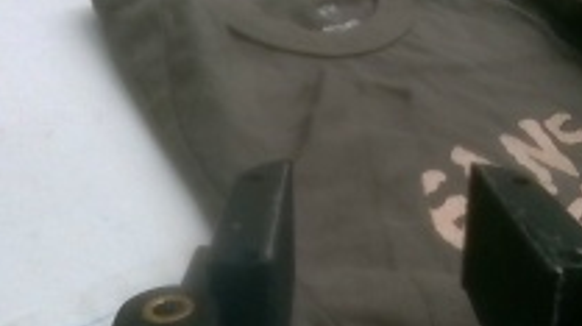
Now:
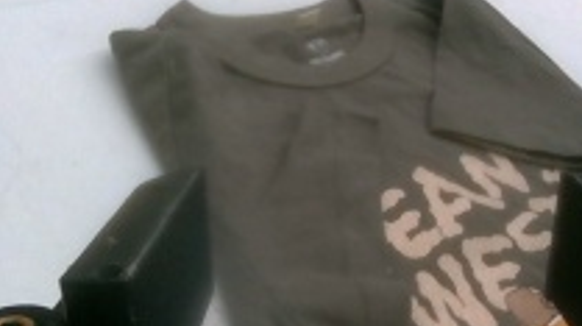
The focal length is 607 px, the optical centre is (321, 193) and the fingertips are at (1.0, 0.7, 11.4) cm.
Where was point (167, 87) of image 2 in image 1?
[164, 46]
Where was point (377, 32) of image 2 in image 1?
[393, 1]
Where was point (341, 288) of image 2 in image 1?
[394, 286]
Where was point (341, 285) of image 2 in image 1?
[393, 282]
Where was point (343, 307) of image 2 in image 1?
[401, 310]
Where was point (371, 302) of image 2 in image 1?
[435, 302]
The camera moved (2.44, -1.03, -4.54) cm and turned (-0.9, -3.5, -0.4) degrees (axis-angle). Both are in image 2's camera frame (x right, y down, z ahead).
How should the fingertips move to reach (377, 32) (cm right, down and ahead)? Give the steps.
Same point in image 1: (393, 1)
Lens distortion: small
With the camera's turn undone = (393, 1) rotated by (0.9, 3.5, 0.4) degrees = (433, -11)
Parallax in x = 433 - 377 = 56 px
Pixels from centre = 433 - 321 = 112 px
Depth = (focal length × move right - pixels from centre × move ahead) / parallax = (607 × 2.44 - 112 × (-4.54)) / 56 = (1481.08 - (-508.48)) / 56 = 1989.56 / 56 = 35.5 cm
Right of the camera = (x - centre x) × depth / focal length = (377 - 321) × 35.5 / 607 = 3.3 cm
Down from the camera = (y - centre y) × depth / focal length = (32 - 193) × 35.5 / 607 = -9.4 cm
From the fingertips = (right, down, depth) - fingertips = (3.3, -9.4, 35.5) - (1.0, 0.7, 11.4) = (2.3, -10.1, 24.1) cm
Between the fingers? no
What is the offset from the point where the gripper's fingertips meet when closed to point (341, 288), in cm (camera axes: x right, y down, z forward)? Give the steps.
Same point in image 1: (394, 286)
Lens distortion: small
With the camera's turn undone = (394, 286) rotated by (0.9, 3.5, 0.4) degrees = (431, 278)
Parallax in x = 431 - 341 = 90 px
Pixels from centre = 431 - 321 = 110 px
Depth = (focal length × move right - pixels from centre × move ahead) / parallax = (607 × 2.44 - 110 × (-4.54)) / 90 = (1481.08 - (-499.4)) / 90 = 1980.48 / 90 = 22.0 cm
Right of the camera = (x - centre x) × depth / focal length = (341 - 321) × 22.0 / 607 = 0.7 cm
Down from the camera = (y - centre y) × depth / focal length = (288 - 193) × 22.0 / 607 = 3.4 cm
From the fingertips = (right, down, depth) - fingertips = (0.7, 3.4, 22.0) - (1.0, 0.7, 11.4) = (-0.3, 2.7, 10.6) cm
Between the fingers? no
